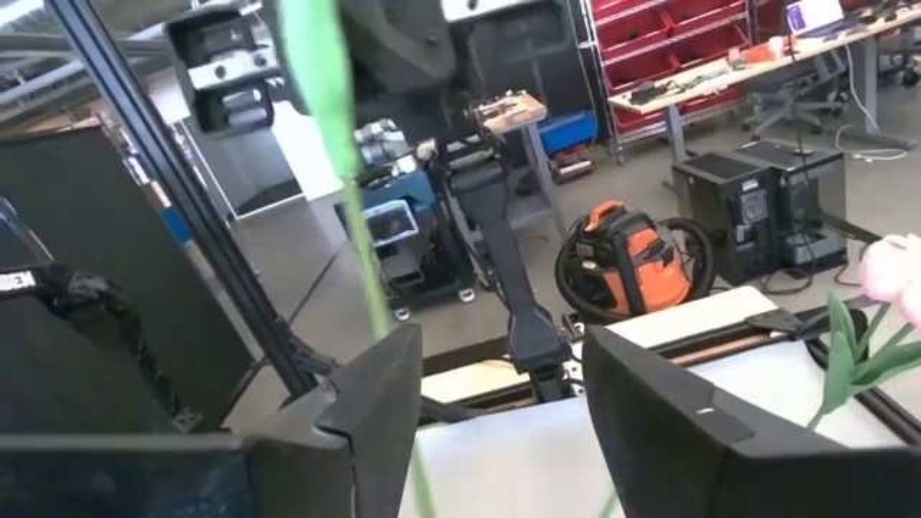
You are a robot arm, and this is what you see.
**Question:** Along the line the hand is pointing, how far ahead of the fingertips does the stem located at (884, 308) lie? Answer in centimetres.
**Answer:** 19.1 cm

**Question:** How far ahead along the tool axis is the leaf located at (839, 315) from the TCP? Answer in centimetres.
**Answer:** 21.4 cm

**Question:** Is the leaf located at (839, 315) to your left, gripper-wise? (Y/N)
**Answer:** N

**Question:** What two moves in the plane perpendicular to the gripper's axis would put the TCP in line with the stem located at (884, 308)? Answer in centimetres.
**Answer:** right by 27.9 cm and down by 8.6 cm

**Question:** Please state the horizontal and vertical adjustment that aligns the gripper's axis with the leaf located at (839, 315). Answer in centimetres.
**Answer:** right by 27.1 cm and down by 10.3 cm

